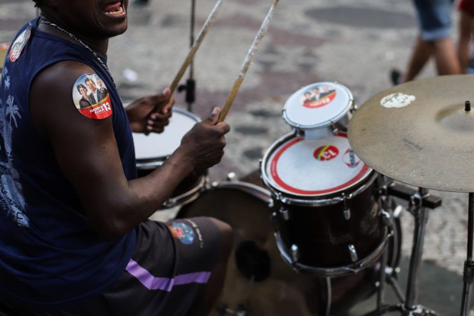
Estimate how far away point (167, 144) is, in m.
2.445
